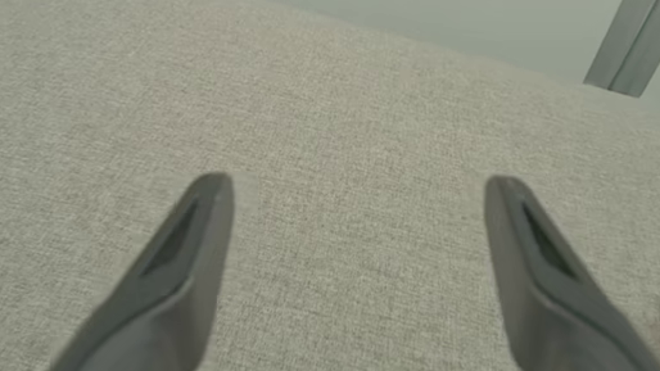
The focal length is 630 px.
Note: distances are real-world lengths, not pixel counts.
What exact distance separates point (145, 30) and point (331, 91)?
5.09 inches

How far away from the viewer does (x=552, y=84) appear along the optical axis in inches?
17.63

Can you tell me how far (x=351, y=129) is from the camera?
34.0cm

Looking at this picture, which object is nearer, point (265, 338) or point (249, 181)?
point (265, 338)

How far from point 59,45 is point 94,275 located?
0.186m

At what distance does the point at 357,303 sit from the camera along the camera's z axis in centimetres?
24.9

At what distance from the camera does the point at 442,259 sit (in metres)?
0.274

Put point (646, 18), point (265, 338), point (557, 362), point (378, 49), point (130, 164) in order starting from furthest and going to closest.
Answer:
point (646, 18) > point (378, 49) > point (130, 164) > point (265, 338) > point (557, 362)

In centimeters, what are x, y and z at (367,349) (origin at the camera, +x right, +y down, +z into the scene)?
(1.4, 6.1, 23.4)

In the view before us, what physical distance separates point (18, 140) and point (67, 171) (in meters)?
0.034

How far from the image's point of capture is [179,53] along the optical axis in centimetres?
37.8

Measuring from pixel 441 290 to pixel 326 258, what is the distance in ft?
0.162

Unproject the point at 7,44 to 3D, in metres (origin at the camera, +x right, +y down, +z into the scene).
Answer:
(-0.187, -0.083, 0.361)

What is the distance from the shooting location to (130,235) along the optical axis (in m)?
0.257

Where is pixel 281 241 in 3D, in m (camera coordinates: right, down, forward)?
(-0.020, 0.024, 0.267)

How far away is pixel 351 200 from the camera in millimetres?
294

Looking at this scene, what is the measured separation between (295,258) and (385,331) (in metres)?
0.048

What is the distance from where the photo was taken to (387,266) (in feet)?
0.871

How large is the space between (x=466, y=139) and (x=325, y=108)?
0.082m

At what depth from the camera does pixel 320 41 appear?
0.429 metres

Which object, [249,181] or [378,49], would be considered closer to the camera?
[249,181]

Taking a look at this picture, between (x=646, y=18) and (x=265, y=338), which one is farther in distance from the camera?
(x=646, y=18)

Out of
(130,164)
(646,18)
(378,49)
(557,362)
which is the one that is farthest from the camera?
(646,18)
